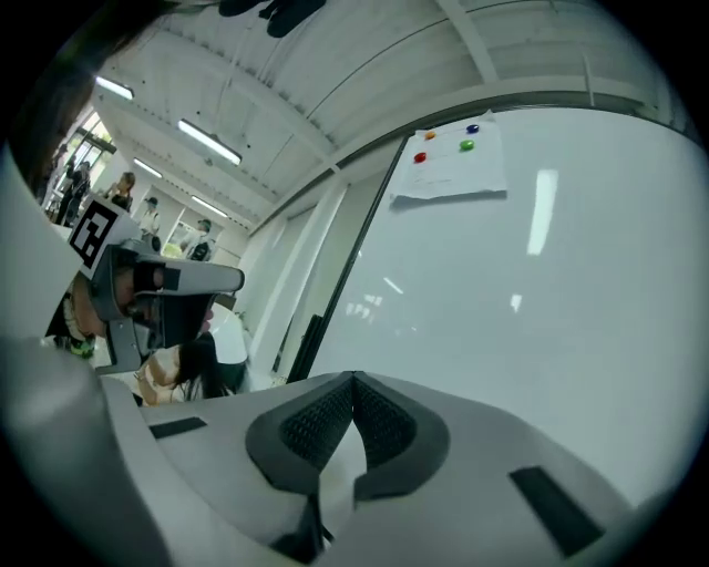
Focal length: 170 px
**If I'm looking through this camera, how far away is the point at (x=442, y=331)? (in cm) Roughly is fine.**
16 cm

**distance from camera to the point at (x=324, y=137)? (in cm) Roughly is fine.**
150 cm

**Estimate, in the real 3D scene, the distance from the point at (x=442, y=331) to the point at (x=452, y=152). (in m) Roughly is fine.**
0.34 m

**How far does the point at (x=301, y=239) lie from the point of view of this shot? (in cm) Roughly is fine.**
166 cm

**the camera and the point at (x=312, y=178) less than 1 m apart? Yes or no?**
No

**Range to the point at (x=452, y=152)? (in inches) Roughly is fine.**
10 in

